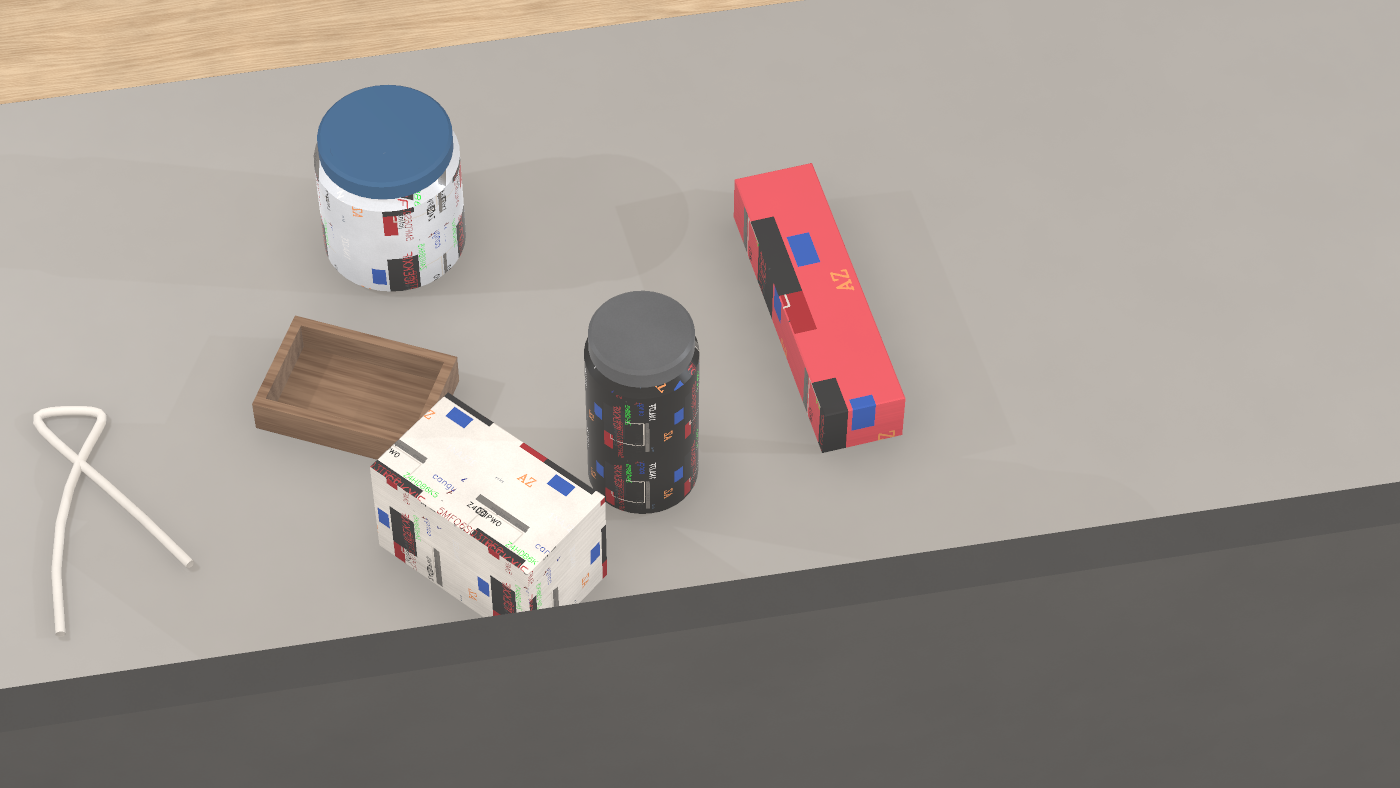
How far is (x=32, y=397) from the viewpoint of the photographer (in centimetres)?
204.2

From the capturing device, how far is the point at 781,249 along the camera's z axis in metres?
2.06

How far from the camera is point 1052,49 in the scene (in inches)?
87.10

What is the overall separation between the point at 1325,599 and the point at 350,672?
0.41 meters

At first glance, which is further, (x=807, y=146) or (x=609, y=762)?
(x=807, y=146)

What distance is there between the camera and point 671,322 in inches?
75.02

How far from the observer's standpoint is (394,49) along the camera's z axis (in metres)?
3.19

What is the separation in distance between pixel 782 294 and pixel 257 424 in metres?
0.32

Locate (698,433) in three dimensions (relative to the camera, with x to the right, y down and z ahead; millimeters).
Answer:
(-1, 23, 1975)

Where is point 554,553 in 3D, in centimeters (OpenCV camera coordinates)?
(-7.9, 8.7, 189.1)

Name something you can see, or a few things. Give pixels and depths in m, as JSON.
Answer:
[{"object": "jar", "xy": [390, 188], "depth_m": 2.013}]

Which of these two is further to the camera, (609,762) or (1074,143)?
(1074,143)

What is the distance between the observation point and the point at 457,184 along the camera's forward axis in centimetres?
205.3

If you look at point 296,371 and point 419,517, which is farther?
point 296,371

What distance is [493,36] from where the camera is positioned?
3205 millimetres

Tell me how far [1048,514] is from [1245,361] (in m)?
0.17

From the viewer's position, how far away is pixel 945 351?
2.07 meters

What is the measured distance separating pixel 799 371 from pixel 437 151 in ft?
0.81
